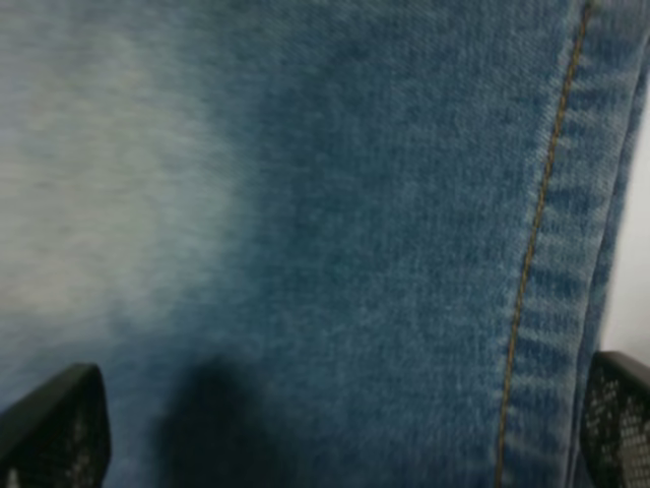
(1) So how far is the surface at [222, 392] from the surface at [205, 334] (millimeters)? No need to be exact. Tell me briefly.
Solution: It comes to 16 millimeters.
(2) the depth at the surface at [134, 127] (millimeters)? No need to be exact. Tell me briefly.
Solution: Somewhere near 158 millimeters.
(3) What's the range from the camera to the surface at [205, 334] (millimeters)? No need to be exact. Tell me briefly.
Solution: I'd estimate 165 millimeters.
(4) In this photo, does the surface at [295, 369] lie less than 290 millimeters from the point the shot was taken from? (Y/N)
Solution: Y.
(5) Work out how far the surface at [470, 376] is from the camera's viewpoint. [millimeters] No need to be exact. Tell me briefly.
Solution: Depth: 168 millimeters.
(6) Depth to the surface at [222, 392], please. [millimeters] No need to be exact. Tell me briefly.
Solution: It's roughly 167 millimeters from the lens.
